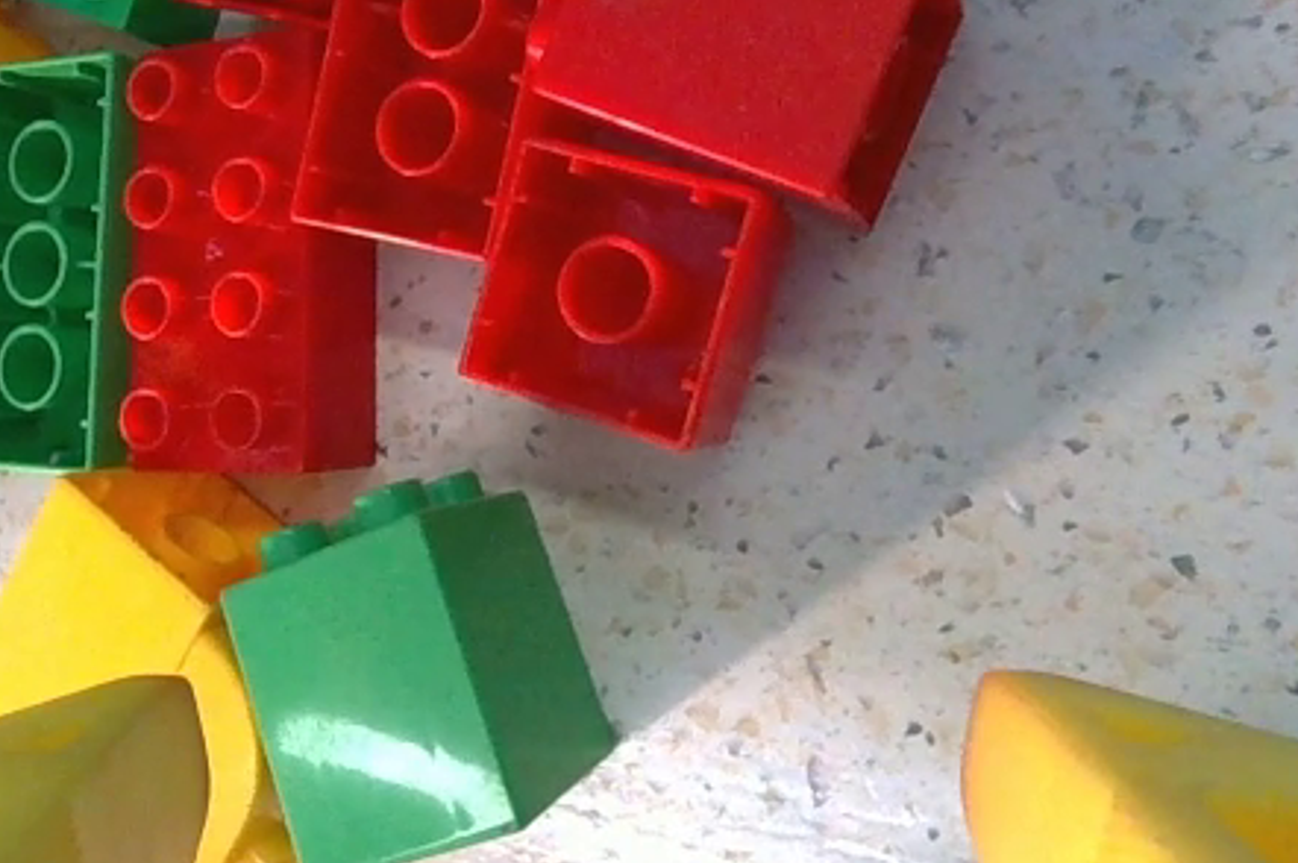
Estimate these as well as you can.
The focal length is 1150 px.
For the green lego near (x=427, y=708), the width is 4.2 centimeters.
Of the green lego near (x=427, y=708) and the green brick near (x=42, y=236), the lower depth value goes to the green lego.
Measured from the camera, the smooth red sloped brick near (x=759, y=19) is 12.5 centimeters away.
